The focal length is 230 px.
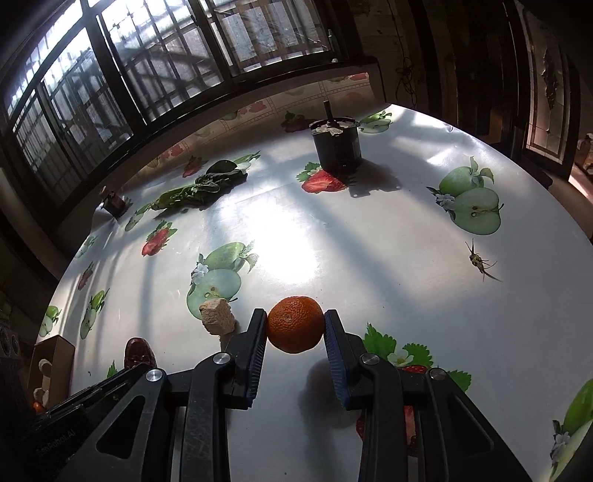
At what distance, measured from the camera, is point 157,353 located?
170 mm

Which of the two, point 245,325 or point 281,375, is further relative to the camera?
point 245,325

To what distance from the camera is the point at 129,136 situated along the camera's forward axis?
100.6 centimetres

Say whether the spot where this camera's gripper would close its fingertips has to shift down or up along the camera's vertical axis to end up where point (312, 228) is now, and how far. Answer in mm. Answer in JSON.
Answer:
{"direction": "up", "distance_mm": 63}

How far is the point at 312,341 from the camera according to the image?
10.8cm

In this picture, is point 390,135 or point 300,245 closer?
point 300,245

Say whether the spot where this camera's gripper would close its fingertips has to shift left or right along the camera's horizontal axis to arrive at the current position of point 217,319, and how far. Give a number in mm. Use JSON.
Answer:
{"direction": "left", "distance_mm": 55}

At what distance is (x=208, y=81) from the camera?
0.909m

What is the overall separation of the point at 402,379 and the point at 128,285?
330mm

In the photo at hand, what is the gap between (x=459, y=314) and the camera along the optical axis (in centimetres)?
11.9

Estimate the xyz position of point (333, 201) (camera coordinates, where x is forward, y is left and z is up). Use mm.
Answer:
(233, -42, 57)

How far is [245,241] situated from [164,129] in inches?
45.34

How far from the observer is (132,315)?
0.213 metres

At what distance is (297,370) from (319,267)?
0.083 metres

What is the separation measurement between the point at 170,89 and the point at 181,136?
0.341 m

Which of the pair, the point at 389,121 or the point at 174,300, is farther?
the point at 389,121

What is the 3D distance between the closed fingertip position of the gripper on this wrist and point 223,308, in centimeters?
6.1

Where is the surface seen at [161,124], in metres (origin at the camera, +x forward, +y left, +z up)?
(1.003, 0.773, 0.768)

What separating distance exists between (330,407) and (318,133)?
0.884 ft

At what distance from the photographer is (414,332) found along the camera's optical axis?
0.124 metres

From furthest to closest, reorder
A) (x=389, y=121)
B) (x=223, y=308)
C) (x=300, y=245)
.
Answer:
1. (x=389, y=121)
2. (x=300, y=245)
3. (x=223, y=308)

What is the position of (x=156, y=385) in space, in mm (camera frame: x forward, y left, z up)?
(58, 46, -44)

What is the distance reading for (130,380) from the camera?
9.9cm

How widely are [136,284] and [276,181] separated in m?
0.236

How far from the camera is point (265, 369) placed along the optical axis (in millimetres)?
139

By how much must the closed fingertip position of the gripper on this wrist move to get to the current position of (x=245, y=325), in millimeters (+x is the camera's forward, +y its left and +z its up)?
(37, 38, -17)

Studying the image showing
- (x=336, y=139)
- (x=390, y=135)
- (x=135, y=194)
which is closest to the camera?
(x=336, y=139)
